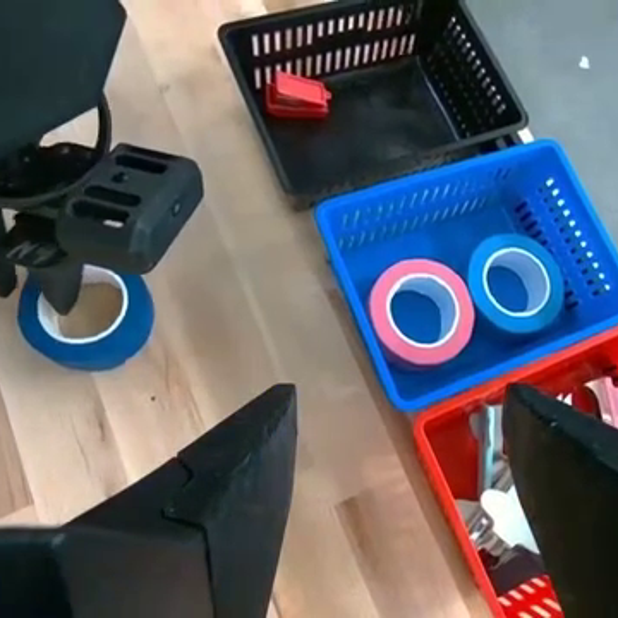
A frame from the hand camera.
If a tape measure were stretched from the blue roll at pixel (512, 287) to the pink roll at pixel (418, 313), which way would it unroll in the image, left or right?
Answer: left
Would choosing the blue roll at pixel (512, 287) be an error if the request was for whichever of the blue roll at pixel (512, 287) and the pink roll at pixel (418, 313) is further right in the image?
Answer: no
